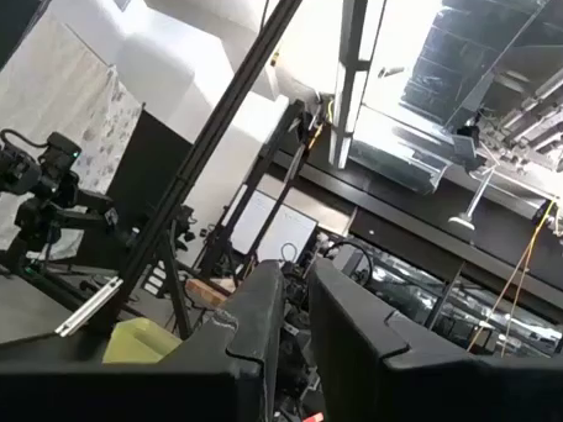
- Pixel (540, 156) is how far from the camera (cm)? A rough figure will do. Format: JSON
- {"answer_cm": 342}
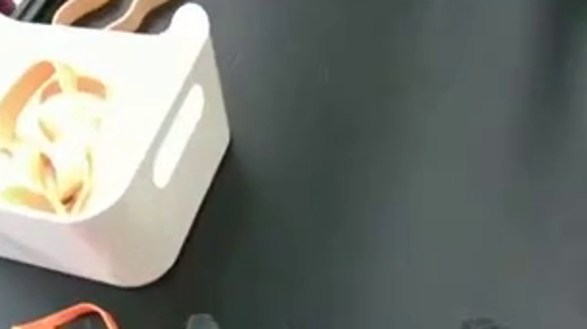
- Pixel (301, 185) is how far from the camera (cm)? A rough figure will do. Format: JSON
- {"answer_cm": 35}
